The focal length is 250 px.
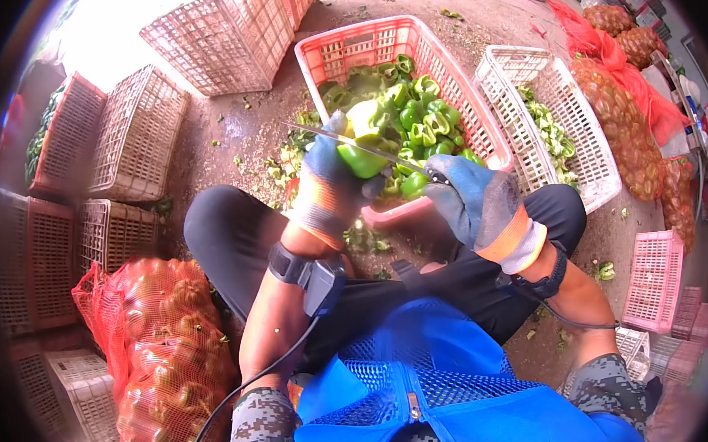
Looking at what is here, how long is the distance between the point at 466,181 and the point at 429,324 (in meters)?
0.247

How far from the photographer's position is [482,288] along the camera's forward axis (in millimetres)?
368

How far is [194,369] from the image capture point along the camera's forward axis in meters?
0.426

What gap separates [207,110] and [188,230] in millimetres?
786

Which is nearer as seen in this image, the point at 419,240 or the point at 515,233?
the point at 515,233

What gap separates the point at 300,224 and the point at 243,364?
22.2 centimetres

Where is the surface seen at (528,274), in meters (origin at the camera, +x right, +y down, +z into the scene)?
(0.200, 0.059, 0.230)

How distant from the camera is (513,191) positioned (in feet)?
0.710

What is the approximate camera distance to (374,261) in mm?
721

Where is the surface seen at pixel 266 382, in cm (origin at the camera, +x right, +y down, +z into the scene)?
(-11.0, 19.6, 24.5)

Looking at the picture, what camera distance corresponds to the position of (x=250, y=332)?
0.277 m

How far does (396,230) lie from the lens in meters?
0.728

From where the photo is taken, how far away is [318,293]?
243 millimetres

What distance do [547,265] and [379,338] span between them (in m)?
0.264

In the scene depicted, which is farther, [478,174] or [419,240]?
[419,240]

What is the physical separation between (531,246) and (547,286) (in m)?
0.062

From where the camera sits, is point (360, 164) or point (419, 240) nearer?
point (360, 164)

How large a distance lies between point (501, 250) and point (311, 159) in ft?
0.704

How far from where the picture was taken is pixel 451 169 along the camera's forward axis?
22.2cm

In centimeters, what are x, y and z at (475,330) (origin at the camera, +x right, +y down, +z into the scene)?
(20.2, 18.3, 35.2)

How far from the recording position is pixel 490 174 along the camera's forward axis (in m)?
0.222
